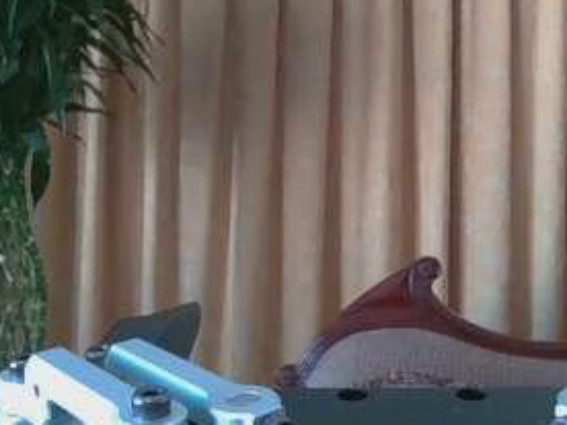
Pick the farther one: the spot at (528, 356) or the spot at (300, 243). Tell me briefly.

The spot at (300, 243), I'd say.

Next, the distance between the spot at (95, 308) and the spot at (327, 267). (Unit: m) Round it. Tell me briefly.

Roughly 0.7 metres.

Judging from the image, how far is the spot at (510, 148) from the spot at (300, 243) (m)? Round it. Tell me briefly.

It's about 0.7 metres.

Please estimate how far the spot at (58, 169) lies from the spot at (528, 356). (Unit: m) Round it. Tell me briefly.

Straight line: 1.5 metres.

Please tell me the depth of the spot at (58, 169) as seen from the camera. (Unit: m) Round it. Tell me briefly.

Maybe 2.6 metres.

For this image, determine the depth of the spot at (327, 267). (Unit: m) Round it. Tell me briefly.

It's roughly 2.5 metres from the lens.

